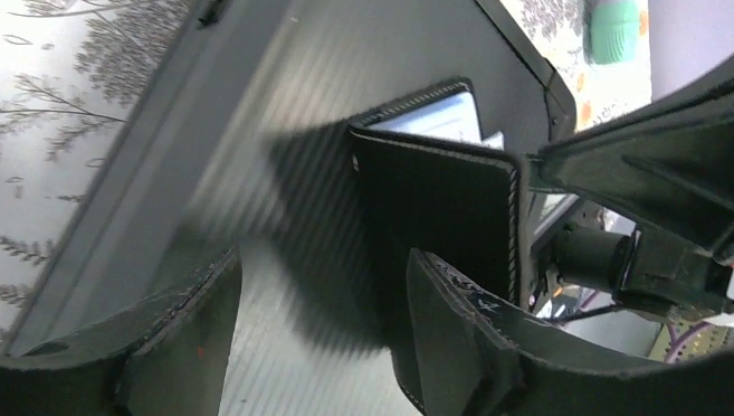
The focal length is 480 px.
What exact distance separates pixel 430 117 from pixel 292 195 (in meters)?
0.071

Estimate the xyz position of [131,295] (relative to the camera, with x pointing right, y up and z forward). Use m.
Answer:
(-0.071, -0.027, 0.141)

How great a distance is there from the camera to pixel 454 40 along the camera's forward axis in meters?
0.219

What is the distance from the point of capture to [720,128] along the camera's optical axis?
202 mm

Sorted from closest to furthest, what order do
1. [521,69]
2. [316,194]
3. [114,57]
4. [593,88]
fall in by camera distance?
[316,194] → [114,57] → [521,69] → [593,88]

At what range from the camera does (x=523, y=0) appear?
435 mm

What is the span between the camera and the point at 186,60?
189 mm

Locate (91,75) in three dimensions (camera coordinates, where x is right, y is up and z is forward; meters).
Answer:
(-0.125, 0.060, 0.208)

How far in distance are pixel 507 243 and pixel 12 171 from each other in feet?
0.654

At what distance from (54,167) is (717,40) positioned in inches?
28.75

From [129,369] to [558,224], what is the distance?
0.515m

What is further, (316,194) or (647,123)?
(647,123)

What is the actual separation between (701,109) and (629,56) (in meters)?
0.361

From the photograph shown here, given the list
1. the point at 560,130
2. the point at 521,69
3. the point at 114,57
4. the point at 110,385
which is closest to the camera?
the point at 110,385

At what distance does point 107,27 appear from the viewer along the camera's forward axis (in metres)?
0.210

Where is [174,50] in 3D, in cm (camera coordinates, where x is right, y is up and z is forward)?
(-8.7, 7.1, 21.1)

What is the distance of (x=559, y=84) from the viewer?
27.6 centimetres

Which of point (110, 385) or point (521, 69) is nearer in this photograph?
point (110, 385)

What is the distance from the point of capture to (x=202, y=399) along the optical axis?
102mm

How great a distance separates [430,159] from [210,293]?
0.082 metres

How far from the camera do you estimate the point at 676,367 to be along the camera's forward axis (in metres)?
0.042

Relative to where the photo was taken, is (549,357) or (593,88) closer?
(549,357)

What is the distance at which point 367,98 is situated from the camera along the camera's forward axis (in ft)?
0.622
